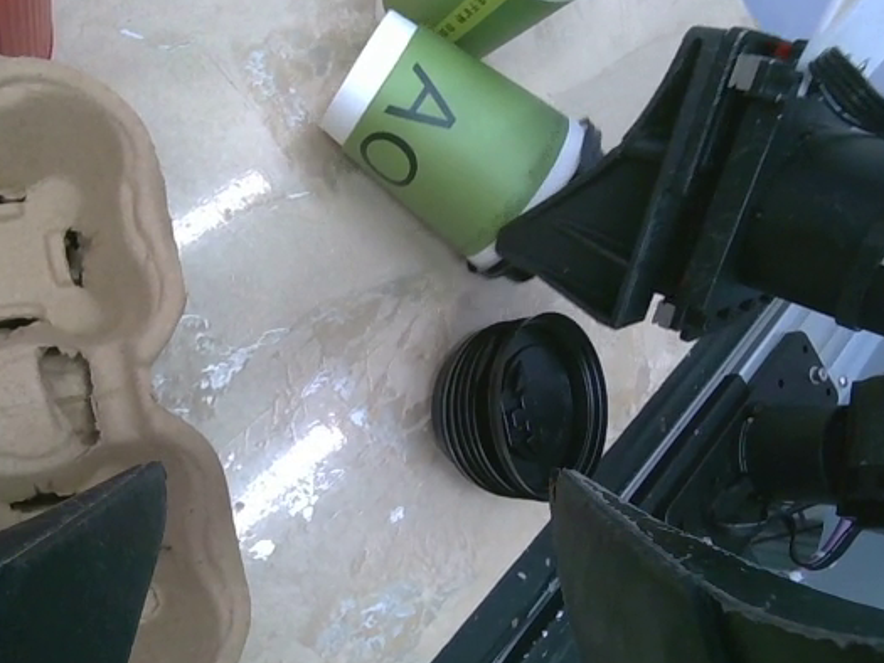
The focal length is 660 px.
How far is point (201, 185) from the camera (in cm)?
29.8
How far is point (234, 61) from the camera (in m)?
0.309
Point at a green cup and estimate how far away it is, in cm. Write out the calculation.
Location: (460, 142)
Endpoints: (408, 206), (494, 71)
Size in pixels = sqrt((494 - 408)^2 + (206 - 71)^2) = 160 px
Actual size: about 7.0 cm
Depth = focal length * actual size / size in pixels = 660 * 7.0 / 160 = 28.9 cm
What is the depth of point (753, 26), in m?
0.499
